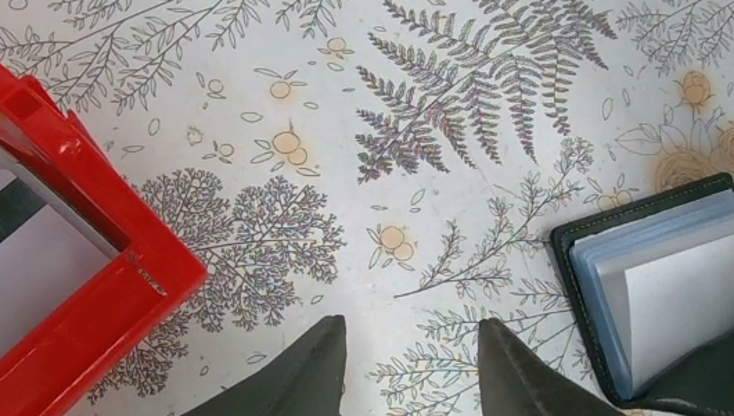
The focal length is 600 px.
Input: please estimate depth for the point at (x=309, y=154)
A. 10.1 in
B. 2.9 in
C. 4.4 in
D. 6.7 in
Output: A
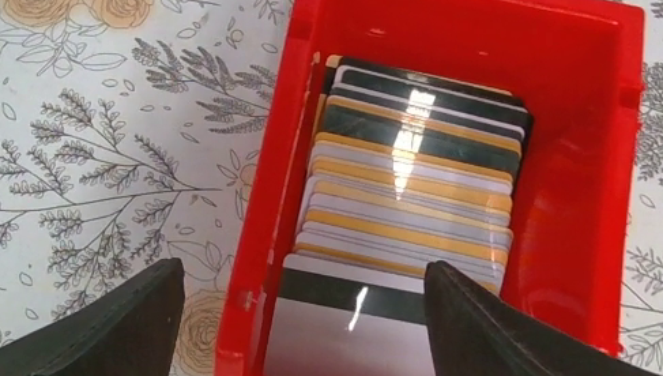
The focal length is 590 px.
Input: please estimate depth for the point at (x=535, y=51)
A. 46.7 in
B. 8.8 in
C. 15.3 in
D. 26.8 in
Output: B
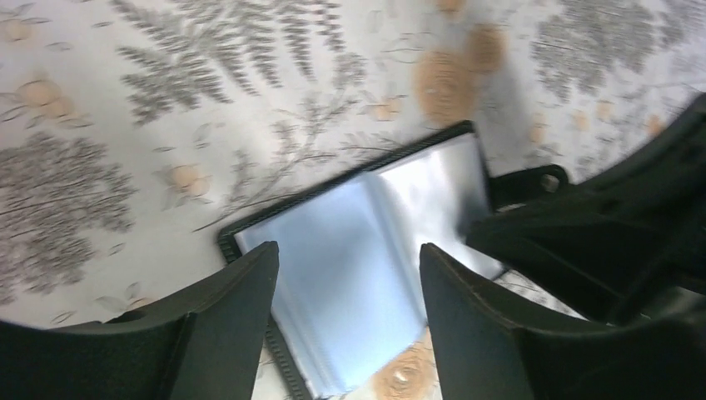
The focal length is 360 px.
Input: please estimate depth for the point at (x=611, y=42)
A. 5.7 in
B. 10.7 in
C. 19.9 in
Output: B
